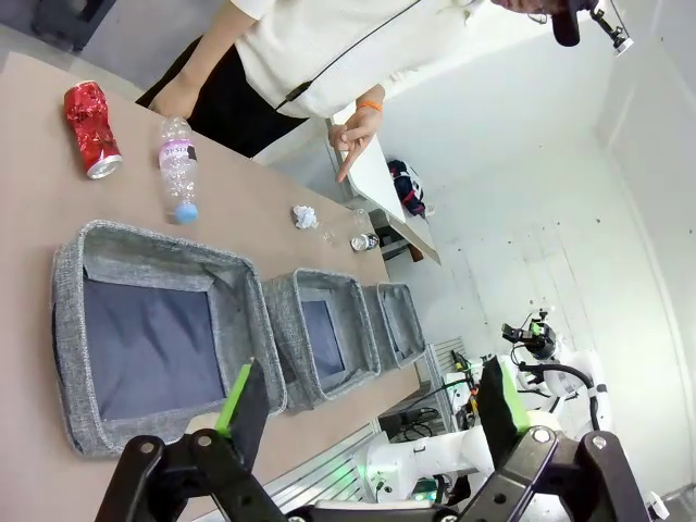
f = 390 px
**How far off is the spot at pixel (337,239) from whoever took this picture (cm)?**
~106.3 cm

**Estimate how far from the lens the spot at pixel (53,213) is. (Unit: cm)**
~35.6 cm

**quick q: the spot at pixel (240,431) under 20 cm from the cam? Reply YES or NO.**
YES

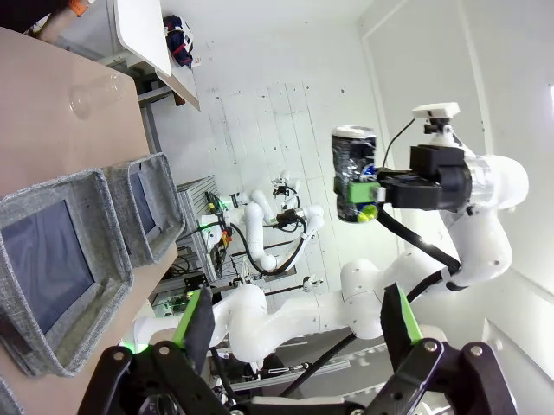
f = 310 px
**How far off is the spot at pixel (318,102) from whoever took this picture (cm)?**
~343.2 cm

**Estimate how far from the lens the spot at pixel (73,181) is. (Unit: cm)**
~44.7 cm

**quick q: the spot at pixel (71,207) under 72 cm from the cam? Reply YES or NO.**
YES

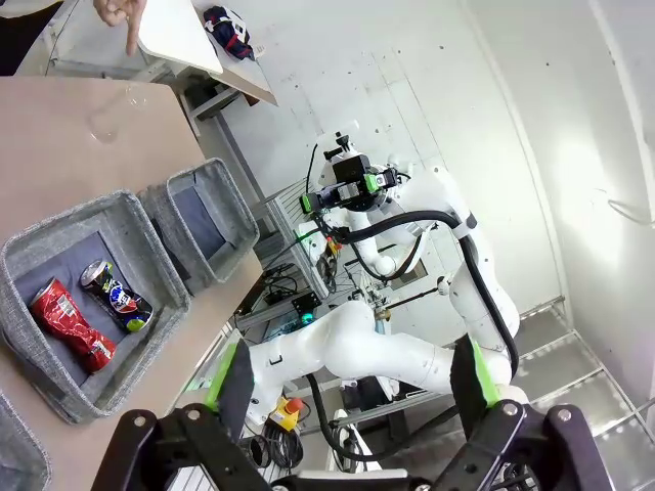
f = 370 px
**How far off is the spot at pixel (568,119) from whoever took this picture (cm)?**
~218.9 cm

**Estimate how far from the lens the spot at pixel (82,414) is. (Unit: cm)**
~34.4 cm

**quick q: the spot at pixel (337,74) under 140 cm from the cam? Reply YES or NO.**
NO

